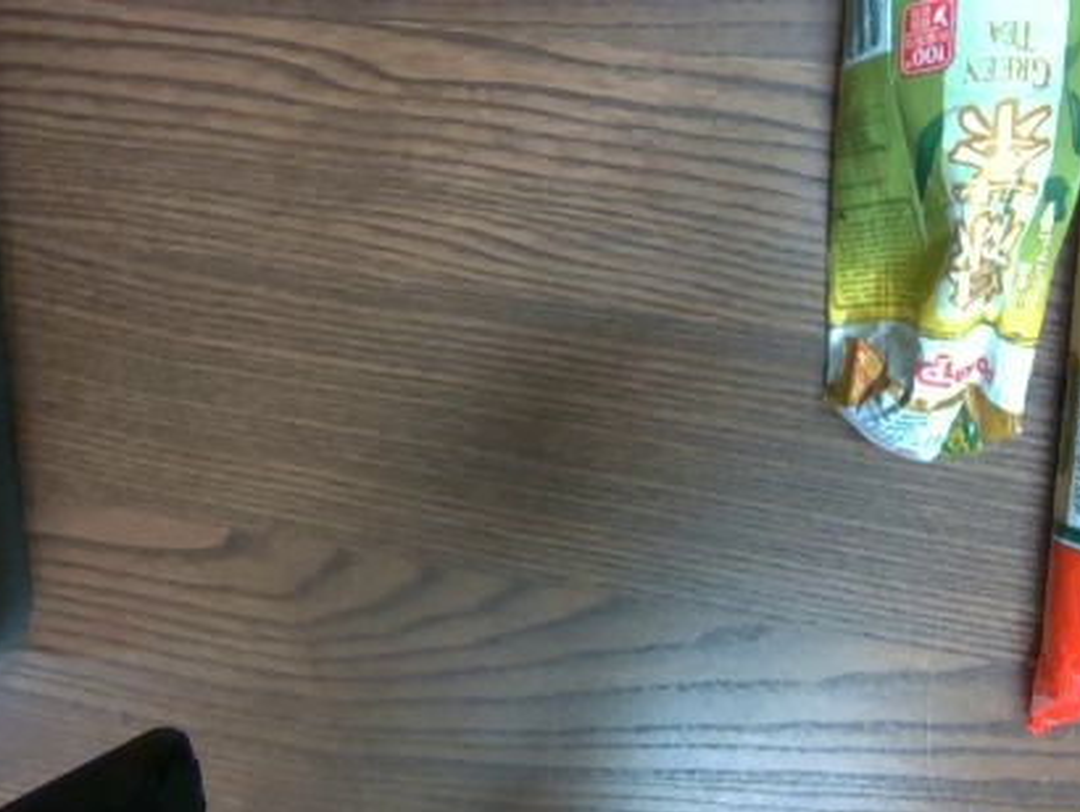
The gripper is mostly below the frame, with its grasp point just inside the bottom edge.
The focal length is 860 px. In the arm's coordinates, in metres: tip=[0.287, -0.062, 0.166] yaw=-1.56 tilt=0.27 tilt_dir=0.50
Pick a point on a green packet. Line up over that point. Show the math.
Green packet: at (975, 75)
Going straight down, the gripper lands at: (707, 464)
Offset right in the picture ≈ 0.059 m
Offset up in the picture ≈ 0.100 m
Picture right, in the arm's axes = (cos(yaw), sin(yaw)) = (cos(-1.56), sin(-1.56)) = (0.011, -1.000)
Picture up, in the arm's axes = (-sin(yaw), cos(yaw)) = (1.000, 0.011)
Move = offset right * picture right + offset up * picture up = 0.059 * (0.011, -1.000) + 0.100 * (1.000, 0.011) = (0.101, -0.058) m
New position = tip + move = (0.287, -0.062) + (0.101, -0.058) = (0.388, -0.120) m
Distance to move = sqrt(0.101^2 + (-0.058)^2) = 0.116 m
Lined up to begin with (within 0.02 m)? 0.116 >= 0.02, so no
